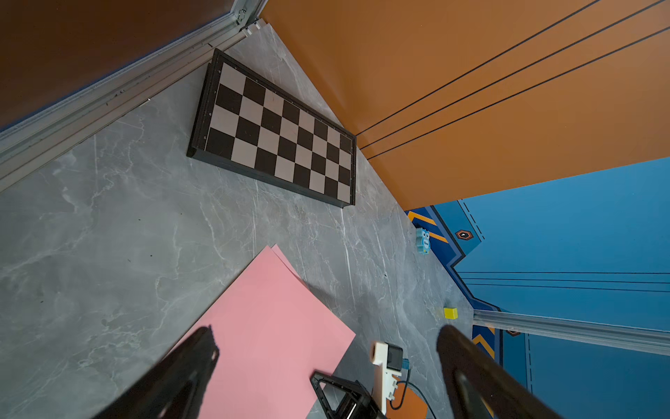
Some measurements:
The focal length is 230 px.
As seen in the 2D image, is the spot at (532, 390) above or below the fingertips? Below
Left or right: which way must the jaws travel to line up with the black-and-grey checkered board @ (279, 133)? Left
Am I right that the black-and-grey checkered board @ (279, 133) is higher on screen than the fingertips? Yes
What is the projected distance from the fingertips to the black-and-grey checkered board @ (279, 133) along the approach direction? Around 34.9cm
